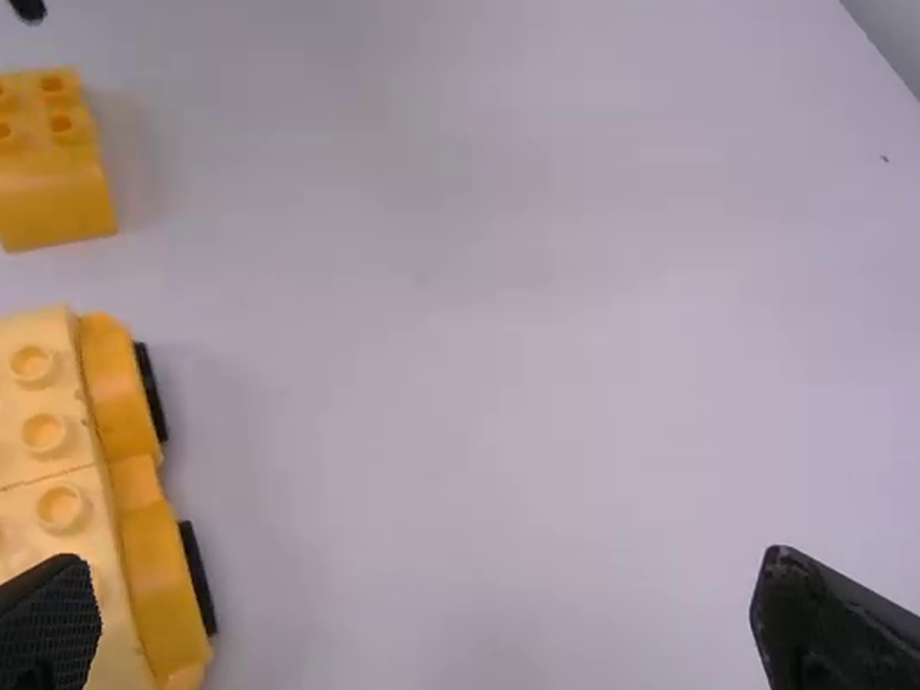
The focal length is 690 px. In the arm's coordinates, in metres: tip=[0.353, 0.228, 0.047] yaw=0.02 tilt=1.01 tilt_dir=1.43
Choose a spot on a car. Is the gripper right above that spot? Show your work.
Car: at (34, 489)
Spot straight below the gripper: (342, 655)
Offset right in the picture ≈ -0.067 m
Offset up in the picture ≈ 0.024 m
Picture right, in the arm's axes = (cos(yaw), sin(yaw)) = (cos(0.02), sin(0.02)) = (1.000, 0.020)
Picture up, in the arm's axes = (-sin(yaw), cos(yaw)) = (-0.020, 1.000)
Move = offset right * picture right + offset up * picture up = -0.067 * (1.000, 0.020) + 0.024 * (-0.020, 1.000) = (-0.067, 0.023) m
Goal = tip + move = (0.353, 0.228) + (-0.067, 0.023) = (0.286, 0.251) m
Length of the move = sqrt((-0.067)^2 + 0.023^2) = 0.071 m
Lined up (within 0.02 m)? 0.071 >= 0.02, so no
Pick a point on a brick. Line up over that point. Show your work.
Brick: at (41, 173)
Spot straight below the gripper: (342, 655)
Offset right in the picture ≈ -0.093 m
Offset up in the picture ≈ 0.119 m
Picture right, in the arm's axes = (cos(yaw), sin(yaw)) = (cos(0.02), sin(0.02)) = (1.000, 0.020)
Picture up, in the arm's axes = (-sin(yaw), cos(yaw)) = (-0.020, 1.000)
Move = offset right * picture right + offset up * picture up = -0.093 * (1.000, 0.020) + 0.119 * (-0.020, 1.000) = (-0.095, 0.117) m
Goal = tip + move = (0.353, 0.228) + (-0.095, 0.117) = (0.258, 0.345) m
Length of the move = sqrt((-0.095)^2 + 0.117^2) = 0.151 m
Lined up before moving (within 0.02 m)? 0.151 >= 0.02, so no
